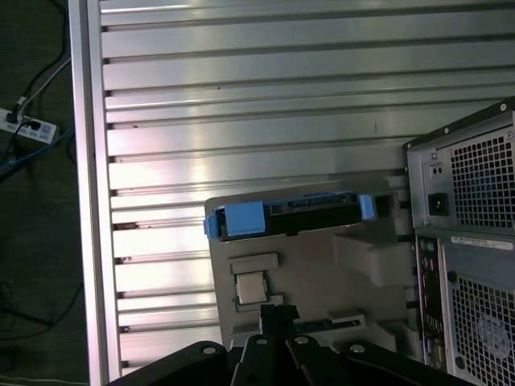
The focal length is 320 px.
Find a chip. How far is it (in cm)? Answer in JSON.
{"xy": [251, 287], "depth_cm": 35.7}
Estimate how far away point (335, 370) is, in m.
0.091
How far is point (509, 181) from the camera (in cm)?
24.0
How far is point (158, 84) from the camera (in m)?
0.384
